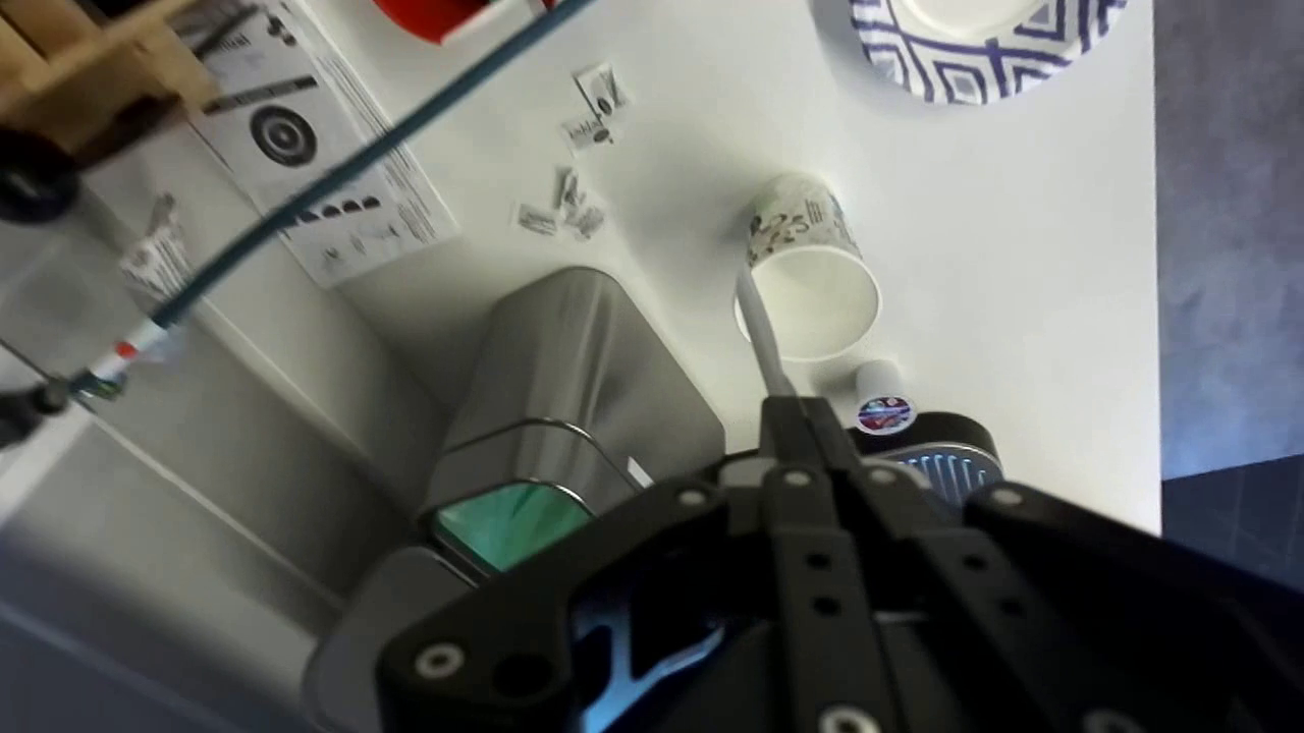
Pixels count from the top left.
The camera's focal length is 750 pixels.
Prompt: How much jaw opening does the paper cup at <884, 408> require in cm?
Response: approximately 3.9 cm

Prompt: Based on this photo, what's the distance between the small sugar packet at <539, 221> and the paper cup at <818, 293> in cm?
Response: approximately 21.3 cm

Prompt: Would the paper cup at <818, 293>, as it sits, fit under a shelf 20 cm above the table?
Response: yes

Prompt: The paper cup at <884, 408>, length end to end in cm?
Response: approximately 6.4 cm

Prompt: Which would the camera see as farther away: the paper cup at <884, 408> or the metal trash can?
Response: the paper cup

